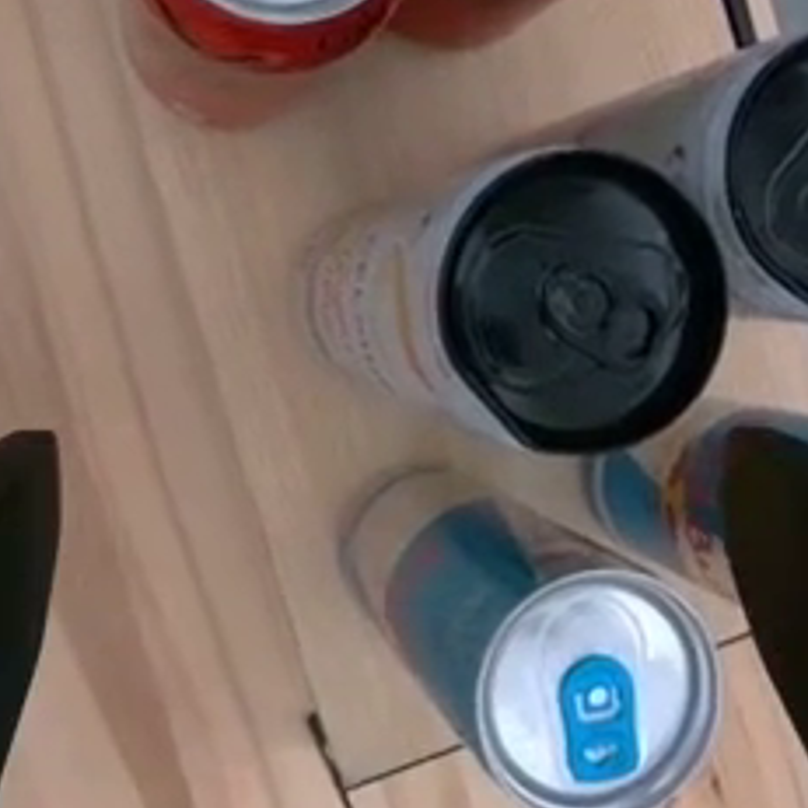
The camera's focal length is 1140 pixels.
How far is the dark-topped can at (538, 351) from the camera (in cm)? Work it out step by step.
True size ≈ 5.3 cm
Edge pixels: (468, 176), (579, 452)
Size in the image = √((579 - 468)² + (452 - 176)²) = 297 px
Depth = focal length × true size / size in the image = 1140 × 5.3 / 297 = 20.3 cm
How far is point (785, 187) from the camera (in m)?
0.21
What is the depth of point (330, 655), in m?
0.35
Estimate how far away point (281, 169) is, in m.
0.35
